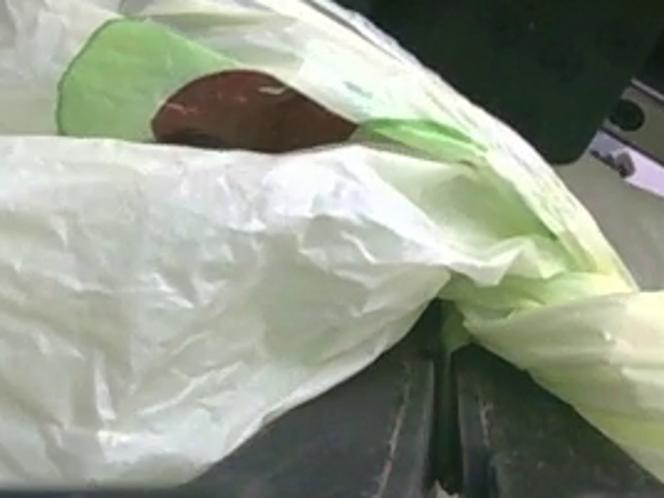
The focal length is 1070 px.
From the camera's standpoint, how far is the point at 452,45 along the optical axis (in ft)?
0.500

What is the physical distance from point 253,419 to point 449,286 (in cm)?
2.3

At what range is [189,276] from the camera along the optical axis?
98 millimetres

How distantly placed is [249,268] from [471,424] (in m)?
0.024

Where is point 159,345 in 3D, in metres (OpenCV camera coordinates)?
(-0.015, 0.008, 0.098)

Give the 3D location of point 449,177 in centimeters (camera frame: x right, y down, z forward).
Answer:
(1.2, -0.7, 10.4)

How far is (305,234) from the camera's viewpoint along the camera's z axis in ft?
0.324

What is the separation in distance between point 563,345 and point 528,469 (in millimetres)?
17

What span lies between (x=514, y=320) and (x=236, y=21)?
0.040 meters

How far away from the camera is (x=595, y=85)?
0.146 m

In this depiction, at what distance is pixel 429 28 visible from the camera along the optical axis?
0.152 meters

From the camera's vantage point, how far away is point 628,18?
5.42 inches

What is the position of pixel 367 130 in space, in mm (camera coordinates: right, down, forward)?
(4, -12, 106)

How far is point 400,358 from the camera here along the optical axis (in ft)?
0.365

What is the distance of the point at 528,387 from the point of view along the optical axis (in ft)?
0.336

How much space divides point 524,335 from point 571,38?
59mm

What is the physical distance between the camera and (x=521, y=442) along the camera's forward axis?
88 mm

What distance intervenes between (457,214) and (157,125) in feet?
0.101
